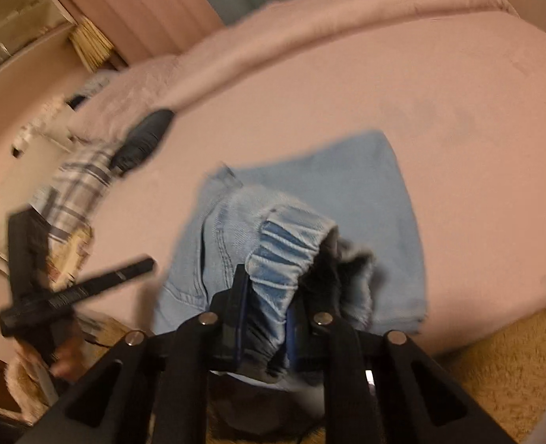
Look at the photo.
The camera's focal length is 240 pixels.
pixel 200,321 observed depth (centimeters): 7.6
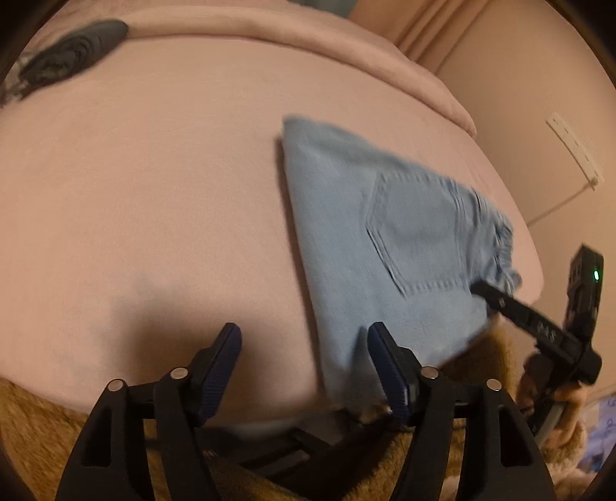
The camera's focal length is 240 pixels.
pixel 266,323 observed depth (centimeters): 13.4
